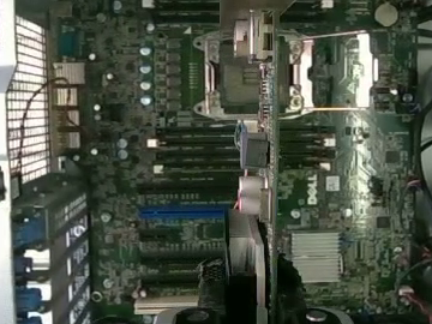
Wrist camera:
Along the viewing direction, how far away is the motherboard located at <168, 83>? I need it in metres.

0.394 metres

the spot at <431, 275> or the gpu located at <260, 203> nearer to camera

The gpu located at <260, 203>

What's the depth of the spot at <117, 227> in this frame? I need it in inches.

16.3 inches

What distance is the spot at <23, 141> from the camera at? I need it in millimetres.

314 millimetres

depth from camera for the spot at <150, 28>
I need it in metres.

0.387 metres

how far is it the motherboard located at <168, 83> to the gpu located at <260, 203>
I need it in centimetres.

25.7 centimetres

